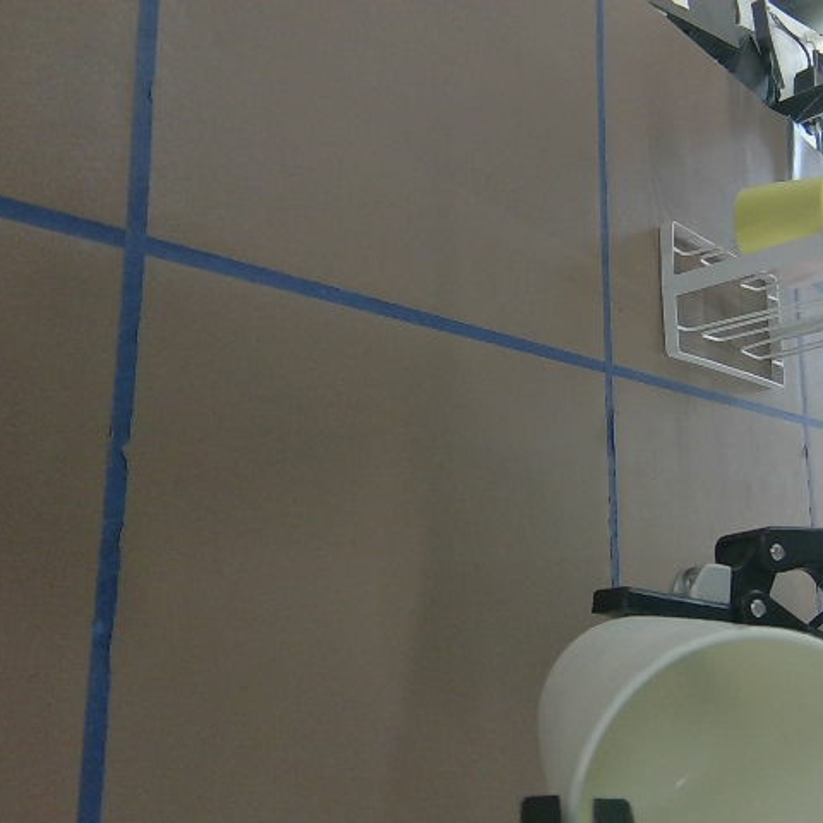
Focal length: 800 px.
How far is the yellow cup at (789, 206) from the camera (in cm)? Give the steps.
True span: about 5.2 cm
Edges: (783, 182), (798, 237)
Span in the image = sqrt((798 - 783)^2 + (237 - 182)^2) = 57 px
Distance = focal length * true span / span in the image = 800 * 5.2 / 57 = 73.0 cm
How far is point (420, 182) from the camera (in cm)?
54.7
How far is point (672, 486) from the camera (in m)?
0.734
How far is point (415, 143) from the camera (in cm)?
54.9
